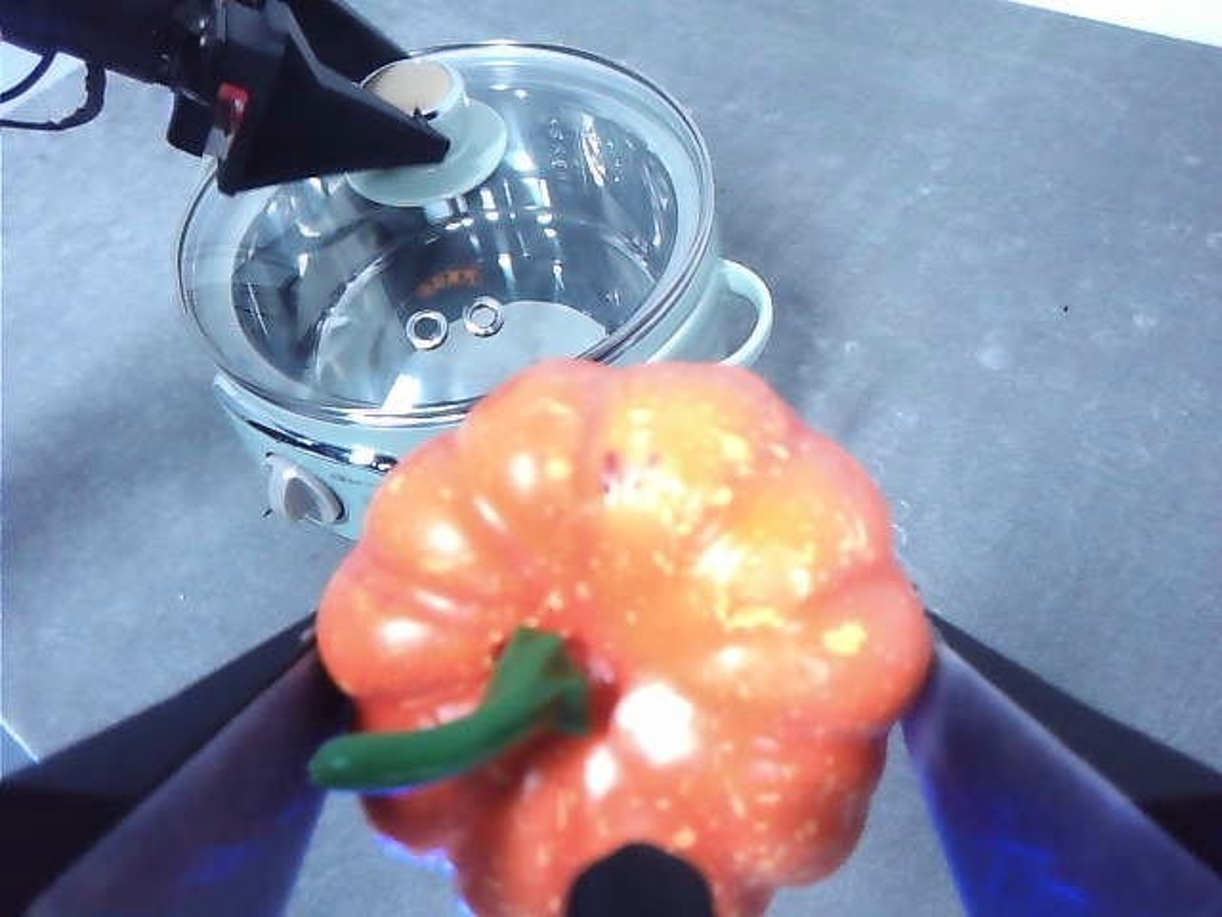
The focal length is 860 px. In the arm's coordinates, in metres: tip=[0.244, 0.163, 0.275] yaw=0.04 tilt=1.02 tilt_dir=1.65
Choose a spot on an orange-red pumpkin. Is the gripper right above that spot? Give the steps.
Orange-red pumpkin: pixel (631, 633)
Going straight down, the gripper lands at: (625, 622)
Offset right in the image ≈ 0.001 m
Offset up in the image ≈ -0.017 m
Image right, in the arm's axes = (cos(yaw), sin(yaw)) = (cos(0.04), sin(0.04)) = (0.999, 0.040)
Image up, in the arm's axes = (-sin(yaw), cos(yaw)) = (-0.040, 0.999)
Move = offset right × image right + offset up × image up = 0.001 × (0.999, 0.040) + (-0.017) × (-0.040, 0.999) = (0.002, -0.017) m
New position = tip + move = (0.244, 0.163) + (0.002, -0.017) = (0.246, 0.146) m
Distance to move = √(0.002² + (-0.017)²) = 0.017 m
Lined up (within 0.02 m)? 0.017 < 0.02, so yes
